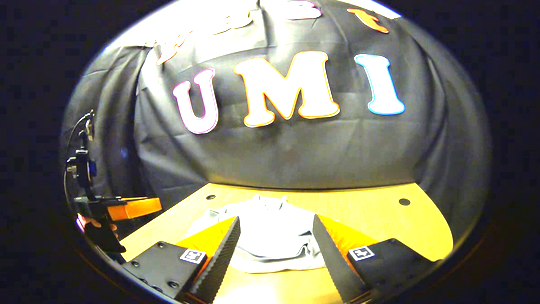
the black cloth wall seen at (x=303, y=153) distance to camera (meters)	0.547
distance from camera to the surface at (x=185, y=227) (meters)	0.393
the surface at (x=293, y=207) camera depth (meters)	0.452
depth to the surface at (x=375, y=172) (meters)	0.467
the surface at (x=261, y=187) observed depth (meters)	0.652
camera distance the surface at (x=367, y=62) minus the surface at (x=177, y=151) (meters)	-0.284
